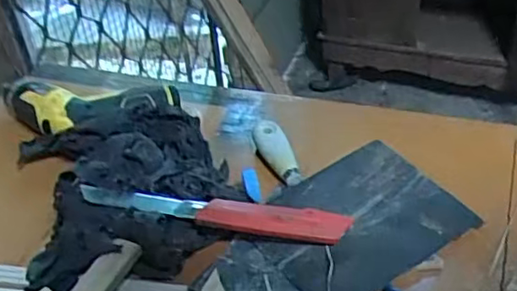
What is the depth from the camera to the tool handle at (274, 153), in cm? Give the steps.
Opposite edges: (260, 120), (292, 185)
Physical size parallel to the image plane ≈ 7.3 cm
Apparent size = √((292 - 260)² + (185 - 120)²) = 72 px
Focal length ≈ 630 px
Distance from the camera = focal length · physical size / apparent size = 630 · 7.3 / 72 = 63.9 cm
